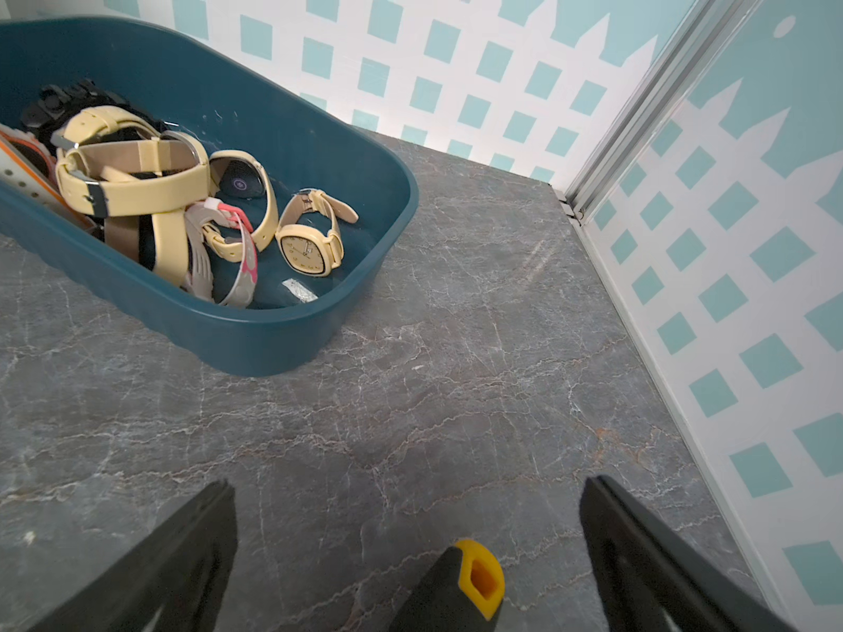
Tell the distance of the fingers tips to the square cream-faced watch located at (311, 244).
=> Close to 15.8 centimeters.
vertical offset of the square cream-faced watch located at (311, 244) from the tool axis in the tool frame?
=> Go 2.4 centimeters up.
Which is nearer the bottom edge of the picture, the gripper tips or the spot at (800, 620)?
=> The spot at (800, 620) is closer to the bottom edge than the gripper tips.
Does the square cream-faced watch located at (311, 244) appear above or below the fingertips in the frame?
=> The square cream-faced watch located at (311, 244) appears above the fingertips in the frame.
